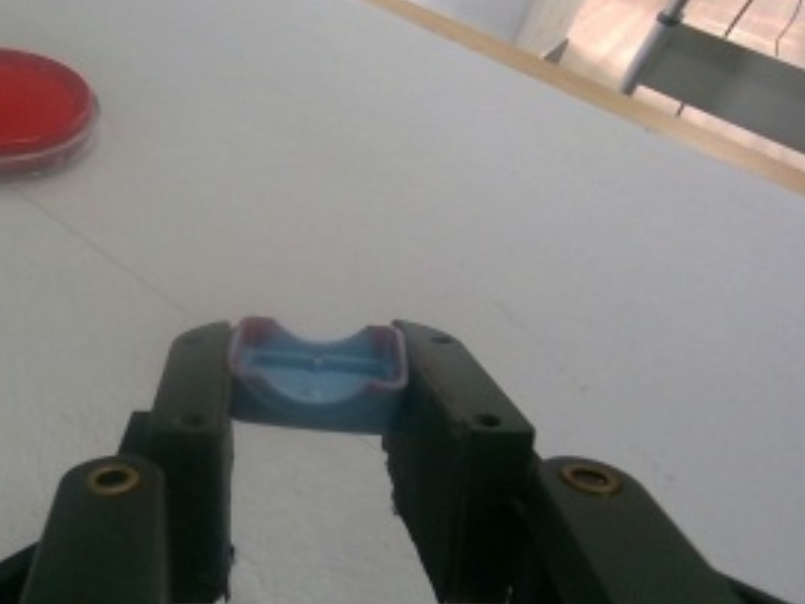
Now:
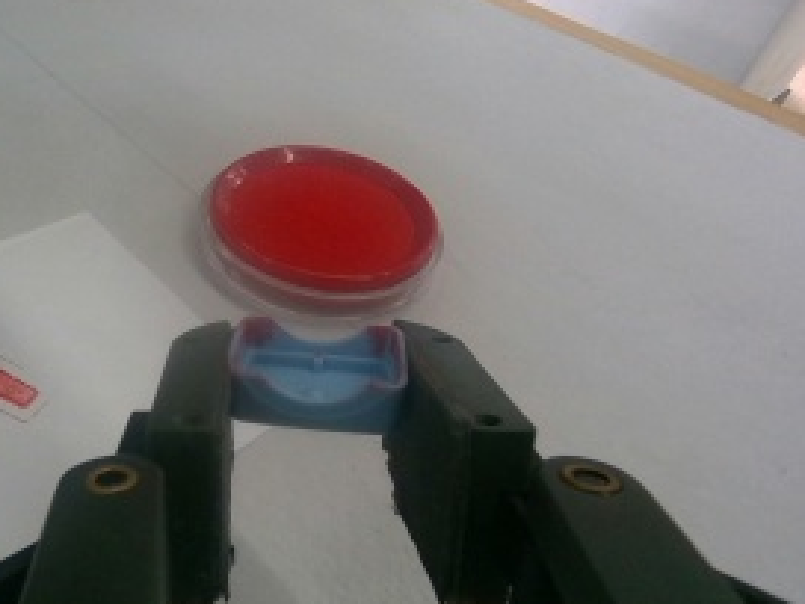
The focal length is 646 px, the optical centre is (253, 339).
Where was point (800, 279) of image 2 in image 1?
[410, 144]
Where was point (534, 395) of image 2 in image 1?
[160, 230]
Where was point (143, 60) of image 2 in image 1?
out of view
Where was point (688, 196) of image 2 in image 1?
[341, 88]
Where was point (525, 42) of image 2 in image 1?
out of view
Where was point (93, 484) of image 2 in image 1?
on the gripper
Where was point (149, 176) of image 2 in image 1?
out of view
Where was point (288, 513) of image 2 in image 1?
out of view
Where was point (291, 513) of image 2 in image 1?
out of view
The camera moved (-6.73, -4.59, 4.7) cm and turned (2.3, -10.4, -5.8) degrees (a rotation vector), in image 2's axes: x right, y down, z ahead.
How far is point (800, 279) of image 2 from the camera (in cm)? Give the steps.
Same point in image 1: (410, 144)
Lens distortion: small
With the camera's turn undone = (410, 144) rotated by (-2.3, 10.4, 5.8) degrees = (558, 184)
Parallax in x = 558 − 800 = -242 px
Pixels from centre = 558 − 253 = 305 px
Depth = (focal length × move right − pixels from centre × move ahead) ÷ parallax = (646 × (-6.73) − 305 × 4.7) ÷ (-242) = (-4347.58 − 1433.5) ÷ (-242) = -5781.08 ÷ (-242) = 23.9 cm
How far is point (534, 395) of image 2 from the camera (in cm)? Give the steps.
Same point in image 1: (160, 230)
Lens distortion: small
With the camera's turn undone = (160, 230) rotated by (-2.3, 10.4, 5.8) degrees = (288, 254)
Parallax in x = 288 − 534 = -246 px
Pixels from centre = 288 − 253 = 35 px
Depth = (focal length × move right − pixels from centre × move ahead) ÷ parallax = (646 × (-6.73) − 35 × 4.7) ÷ (-246) = (-4347.58 − 164.5) ÷ (-246) = -4512.08 ÷ (-246) = 18.3 cm
